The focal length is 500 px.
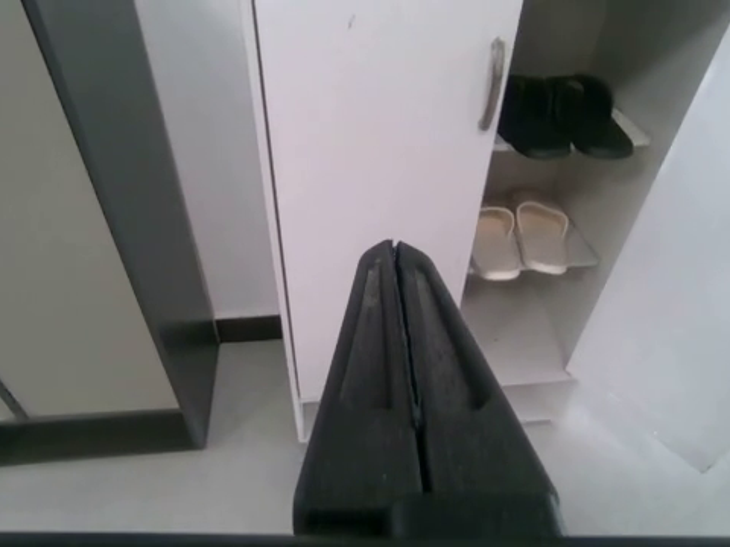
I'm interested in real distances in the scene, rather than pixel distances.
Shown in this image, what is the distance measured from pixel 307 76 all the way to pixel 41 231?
323mm

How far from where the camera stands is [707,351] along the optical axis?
61.5cm

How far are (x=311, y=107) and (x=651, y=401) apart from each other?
0.615m

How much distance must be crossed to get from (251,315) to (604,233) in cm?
63.5

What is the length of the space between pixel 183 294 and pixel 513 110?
1.777 feet

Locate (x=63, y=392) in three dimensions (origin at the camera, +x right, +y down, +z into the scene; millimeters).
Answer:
(-422, 167, 679)

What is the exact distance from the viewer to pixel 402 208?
1.812 feet

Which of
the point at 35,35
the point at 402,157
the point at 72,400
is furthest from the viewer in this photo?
the point at 72,400

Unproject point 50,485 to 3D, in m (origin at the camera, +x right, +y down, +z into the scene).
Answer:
(-0.498, 0.337, 0.767)

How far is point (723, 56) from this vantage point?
1.613 feet

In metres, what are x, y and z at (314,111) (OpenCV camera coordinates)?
(-0.048, -0.152, 0.467)

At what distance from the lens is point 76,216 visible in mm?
506

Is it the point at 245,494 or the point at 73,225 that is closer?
the point at 73,225

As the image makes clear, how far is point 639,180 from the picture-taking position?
618 millimetres

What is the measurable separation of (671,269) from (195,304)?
700mm

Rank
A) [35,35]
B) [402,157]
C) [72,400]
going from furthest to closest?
[72,400]
[402,157]
[35,35]

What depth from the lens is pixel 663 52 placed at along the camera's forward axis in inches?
22.71

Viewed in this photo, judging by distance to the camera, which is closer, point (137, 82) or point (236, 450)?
point (137, 82)

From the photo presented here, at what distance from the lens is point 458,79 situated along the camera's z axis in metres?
0.468

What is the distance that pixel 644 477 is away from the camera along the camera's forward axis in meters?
0.829

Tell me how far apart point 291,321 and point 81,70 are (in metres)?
0.355

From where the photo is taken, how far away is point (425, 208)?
21.90 inches
